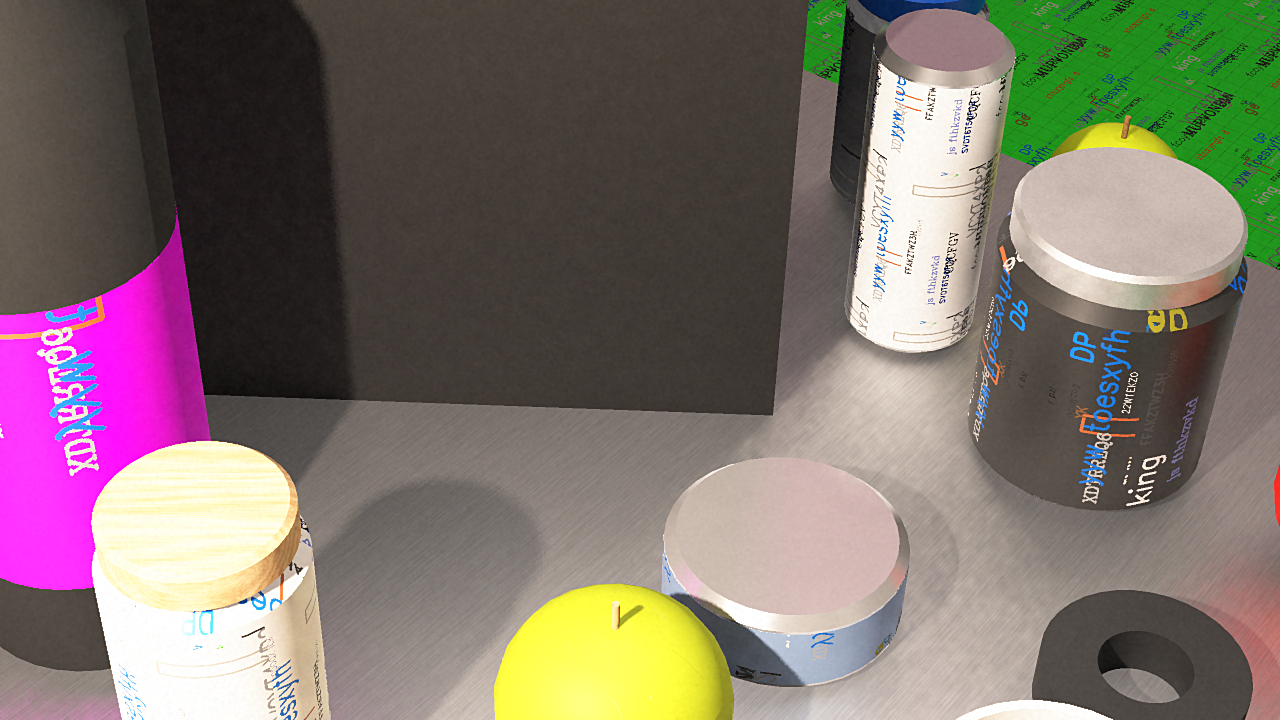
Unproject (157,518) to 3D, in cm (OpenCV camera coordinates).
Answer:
(-13.3, 4.4, 57.2)

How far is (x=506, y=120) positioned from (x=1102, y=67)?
1706 mm

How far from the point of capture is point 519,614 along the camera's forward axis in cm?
72.8

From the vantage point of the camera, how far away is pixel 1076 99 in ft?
7.433

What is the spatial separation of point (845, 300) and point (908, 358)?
0.037 metres

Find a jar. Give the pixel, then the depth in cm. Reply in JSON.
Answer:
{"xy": [208, 588], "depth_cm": 55.9}

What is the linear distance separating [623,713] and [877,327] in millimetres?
269

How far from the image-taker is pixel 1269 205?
2.121 meters

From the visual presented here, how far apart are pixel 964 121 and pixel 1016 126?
1.491 metres

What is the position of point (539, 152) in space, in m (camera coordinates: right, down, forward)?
(-0.036, -0.074, 0.735)

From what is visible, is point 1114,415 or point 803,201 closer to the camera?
point 1114,415

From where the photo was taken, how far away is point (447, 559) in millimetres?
747

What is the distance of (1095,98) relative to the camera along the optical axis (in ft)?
7.442

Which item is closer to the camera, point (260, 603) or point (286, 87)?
point (260, 603)

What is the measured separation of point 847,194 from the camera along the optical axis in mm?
912

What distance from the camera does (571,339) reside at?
79.0cm

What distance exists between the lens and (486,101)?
0.722 m

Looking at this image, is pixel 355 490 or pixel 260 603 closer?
pixel 260 603
